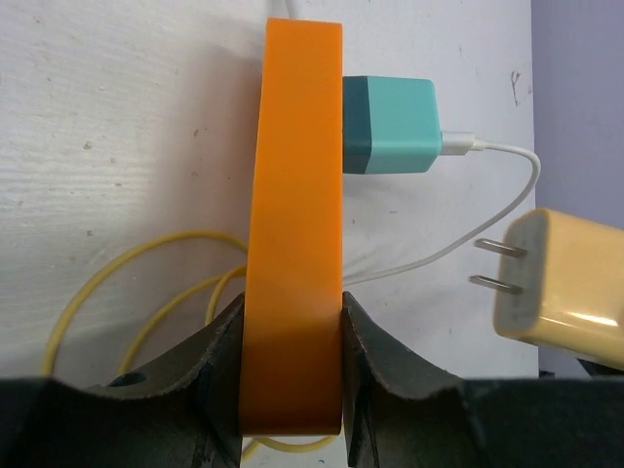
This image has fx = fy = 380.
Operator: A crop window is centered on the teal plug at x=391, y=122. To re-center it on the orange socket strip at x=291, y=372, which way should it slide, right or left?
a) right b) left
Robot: b) left
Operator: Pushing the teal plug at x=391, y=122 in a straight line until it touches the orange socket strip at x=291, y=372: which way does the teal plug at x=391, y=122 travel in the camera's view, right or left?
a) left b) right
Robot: a) left
